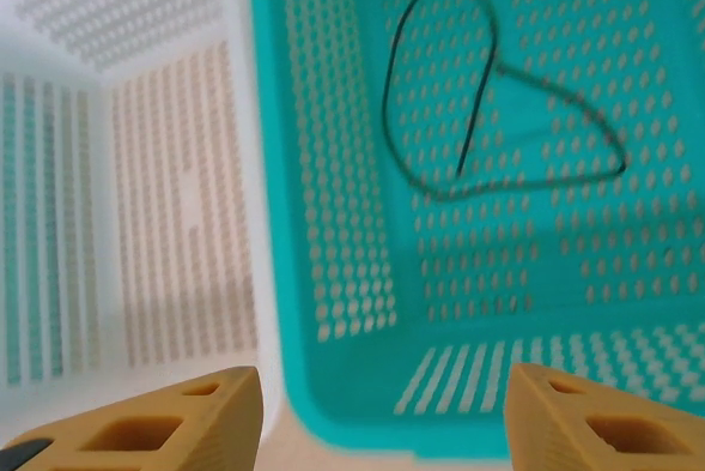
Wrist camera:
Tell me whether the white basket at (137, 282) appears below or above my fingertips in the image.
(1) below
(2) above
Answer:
2
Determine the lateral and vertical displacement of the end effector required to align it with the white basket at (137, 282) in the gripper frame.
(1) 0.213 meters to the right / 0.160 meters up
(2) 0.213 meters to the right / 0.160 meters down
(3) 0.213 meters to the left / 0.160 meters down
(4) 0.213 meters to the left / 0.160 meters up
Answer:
3
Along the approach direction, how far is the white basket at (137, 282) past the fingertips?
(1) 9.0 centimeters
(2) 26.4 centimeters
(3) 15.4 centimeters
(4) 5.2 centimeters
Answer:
2
